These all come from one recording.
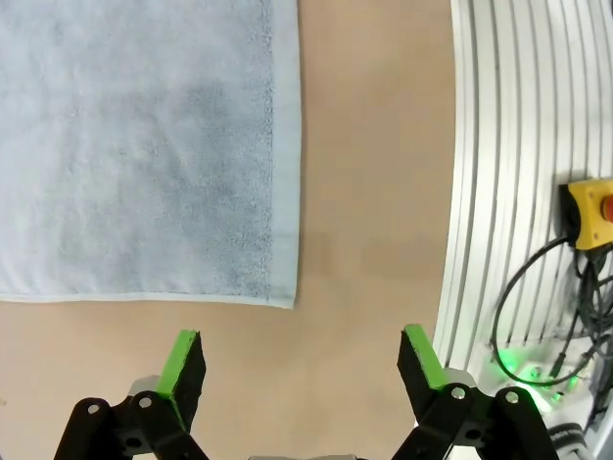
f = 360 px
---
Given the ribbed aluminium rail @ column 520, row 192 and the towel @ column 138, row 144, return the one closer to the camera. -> the towel
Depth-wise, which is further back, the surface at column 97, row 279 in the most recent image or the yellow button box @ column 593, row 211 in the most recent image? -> the yellow button box @ column 593, row 211 in the most recent image
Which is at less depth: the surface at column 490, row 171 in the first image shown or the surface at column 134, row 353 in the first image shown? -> the surface at column 134, row 353 in the first image shown
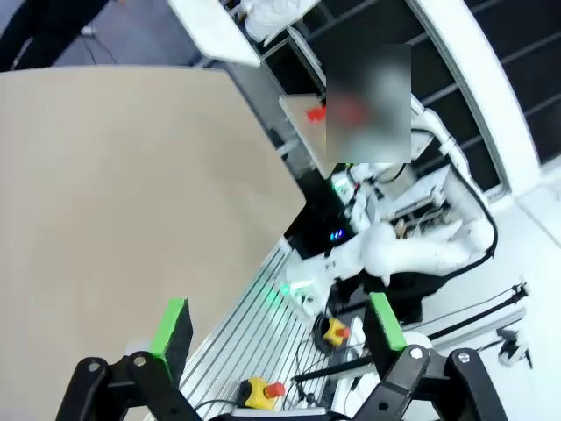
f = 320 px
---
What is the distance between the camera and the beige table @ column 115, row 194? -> around 49.5 cm
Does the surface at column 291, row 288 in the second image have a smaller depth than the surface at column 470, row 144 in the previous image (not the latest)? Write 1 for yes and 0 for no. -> 0
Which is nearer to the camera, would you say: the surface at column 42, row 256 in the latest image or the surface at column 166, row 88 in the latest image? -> the surface at column 42, row 256 in the latest image
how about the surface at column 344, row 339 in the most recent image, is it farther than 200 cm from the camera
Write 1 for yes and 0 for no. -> 0
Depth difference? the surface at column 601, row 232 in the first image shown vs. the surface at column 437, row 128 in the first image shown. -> around 8.5 cm
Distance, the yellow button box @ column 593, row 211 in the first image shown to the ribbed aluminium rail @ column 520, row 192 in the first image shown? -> around 9.6 cm
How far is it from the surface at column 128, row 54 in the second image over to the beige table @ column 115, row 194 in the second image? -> around 211.2 cm
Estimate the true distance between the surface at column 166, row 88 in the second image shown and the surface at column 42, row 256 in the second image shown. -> around 56.0 cm
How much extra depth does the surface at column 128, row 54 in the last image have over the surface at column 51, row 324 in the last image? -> around 169.8 cm
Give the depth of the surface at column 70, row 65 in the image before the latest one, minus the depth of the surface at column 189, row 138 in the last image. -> -53.1 cm
